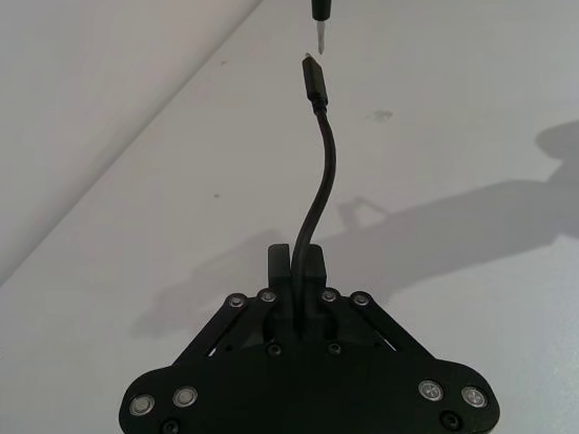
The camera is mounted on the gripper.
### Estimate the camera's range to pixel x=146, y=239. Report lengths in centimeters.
34.8

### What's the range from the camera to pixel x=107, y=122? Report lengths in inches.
16.7

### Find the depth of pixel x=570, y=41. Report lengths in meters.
0.388

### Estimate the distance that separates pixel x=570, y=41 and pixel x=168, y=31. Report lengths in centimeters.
40.5

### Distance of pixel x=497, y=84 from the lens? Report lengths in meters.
0.375

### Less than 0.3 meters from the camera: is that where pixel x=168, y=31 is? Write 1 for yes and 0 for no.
0

